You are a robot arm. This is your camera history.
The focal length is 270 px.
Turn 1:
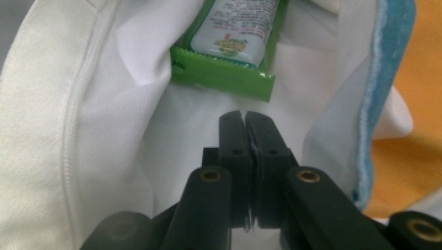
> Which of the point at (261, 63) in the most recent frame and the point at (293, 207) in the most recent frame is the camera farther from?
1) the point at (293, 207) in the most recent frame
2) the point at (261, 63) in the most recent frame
2) the point at (261, 63) in the most recent frame
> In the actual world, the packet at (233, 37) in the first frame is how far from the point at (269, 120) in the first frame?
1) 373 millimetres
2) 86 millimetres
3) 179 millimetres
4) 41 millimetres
2) 86 millimetres
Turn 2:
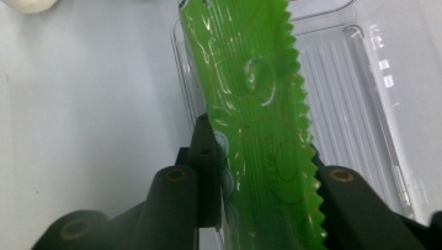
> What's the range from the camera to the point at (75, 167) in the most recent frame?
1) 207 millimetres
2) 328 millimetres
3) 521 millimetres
1) 207 millimetres
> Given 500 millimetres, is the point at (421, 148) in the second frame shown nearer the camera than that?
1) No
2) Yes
2) Yes
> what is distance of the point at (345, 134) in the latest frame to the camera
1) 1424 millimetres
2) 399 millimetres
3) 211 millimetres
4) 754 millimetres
3) 211 millimetres
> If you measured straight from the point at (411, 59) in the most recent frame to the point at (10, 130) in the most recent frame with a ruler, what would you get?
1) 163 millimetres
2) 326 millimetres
2) 326 millimetres
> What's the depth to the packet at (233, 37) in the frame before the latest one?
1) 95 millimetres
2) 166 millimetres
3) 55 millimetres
2) 166 millimetres
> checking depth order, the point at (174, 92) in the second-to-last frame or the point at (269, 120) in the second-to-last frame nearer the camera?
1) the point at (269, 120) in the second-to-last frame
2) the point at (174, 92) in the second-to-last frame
1) the point at (269, 120) in the second-to-last frame
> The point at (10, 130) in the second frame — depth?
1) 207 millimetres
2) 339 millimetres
1) 207 millimetres
